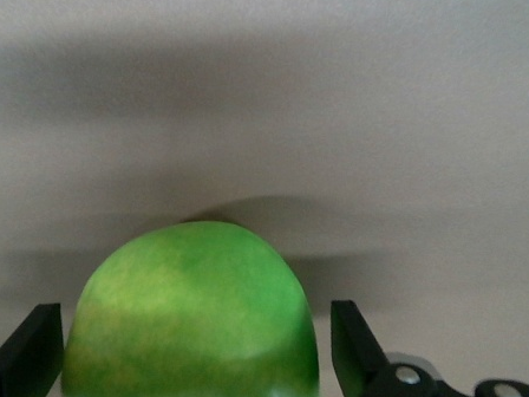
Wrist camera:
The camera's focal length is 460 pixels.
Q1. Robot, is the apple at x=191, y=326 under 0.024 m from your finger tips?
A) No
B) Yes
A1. A

